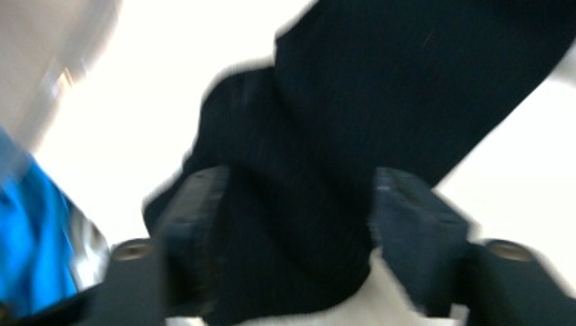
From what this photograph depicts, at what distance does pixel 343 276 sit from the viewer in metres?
0.127

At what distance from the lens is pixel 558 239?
12.9 cm

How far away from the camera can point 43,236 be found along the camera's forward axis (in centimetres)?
24.3

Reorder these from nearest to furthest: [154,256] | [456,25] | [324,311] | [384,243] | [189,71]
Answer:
[154,256]
[384,243]
[456,25]
[324,311]
[189,71]

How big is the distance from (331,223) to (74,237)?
20.8 cm

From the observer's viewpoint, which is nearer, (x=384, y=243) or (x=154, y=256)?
(x=154, y=256)

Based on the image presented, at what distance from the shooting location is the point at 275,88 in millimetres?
144

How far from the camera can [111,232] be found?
0.173 m

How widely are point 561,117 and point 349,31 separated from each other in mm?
86

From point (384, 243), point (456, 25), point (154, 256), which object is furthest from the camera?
point (456, 25)

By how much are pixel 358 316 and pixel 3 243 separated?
0.253 m

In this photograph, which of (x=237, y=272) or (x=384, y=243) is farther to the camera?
(x=237, y=272)

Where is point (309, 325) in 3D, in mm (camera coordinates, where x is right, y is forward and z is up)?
(10, 149, -73)

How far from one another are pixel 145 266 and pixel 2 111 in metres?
0.203

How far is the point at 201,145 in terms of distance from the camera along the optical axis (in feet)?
0.524

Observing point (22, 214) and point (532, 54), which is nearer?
point (532, 54)

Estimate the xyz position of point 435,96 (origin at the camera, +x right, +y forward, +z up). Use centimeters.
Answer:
(5.5, 12.9, 2.5)

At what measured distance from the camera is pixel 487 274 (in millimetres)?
62

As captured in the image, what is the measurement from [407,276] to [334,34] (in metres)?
0.097

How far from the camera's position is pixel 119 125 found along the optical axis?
17.5 centimetres

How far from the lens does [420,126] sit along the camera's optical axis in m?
0.121

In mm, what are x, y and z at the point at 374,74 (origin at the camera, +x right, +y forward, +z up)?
(32, 128, 33)
